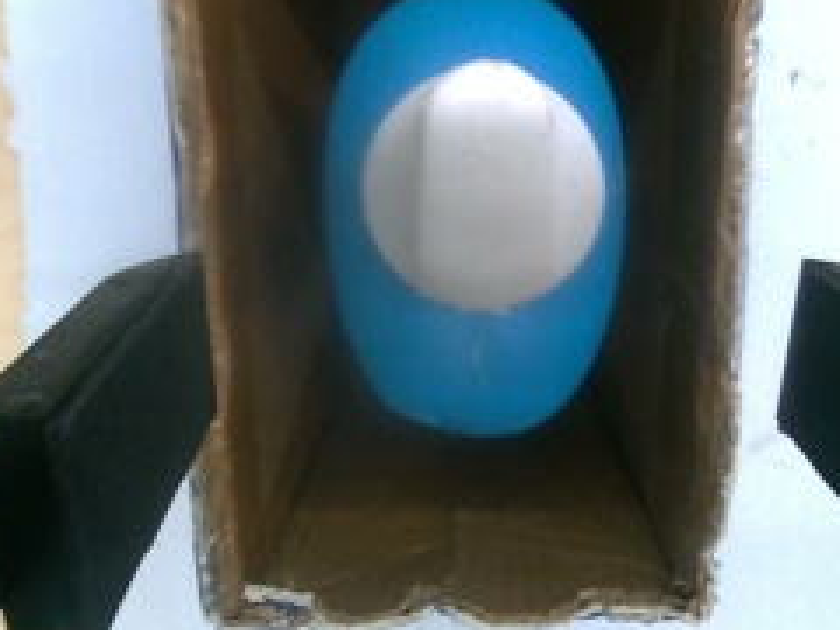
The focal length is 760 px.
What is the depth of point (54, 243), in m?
0.313
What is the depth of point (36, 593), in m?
0.067
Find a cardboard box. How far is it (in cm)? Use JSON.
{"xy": [376, 519], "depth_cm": 16.7}
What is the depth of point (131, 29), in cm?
30.3
